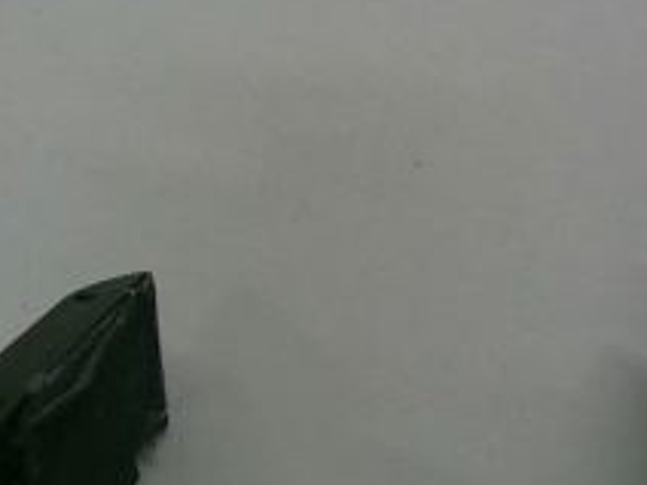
pixel (315, 327) camera depth:
4.4 inches.
depth reading for pixel (300, 230):
4.8 inches.
pixel (297, 428) distance from viewpoint:
4.1 inches.
camera-to-pixel (120, 41) distance:
5.8 inches.
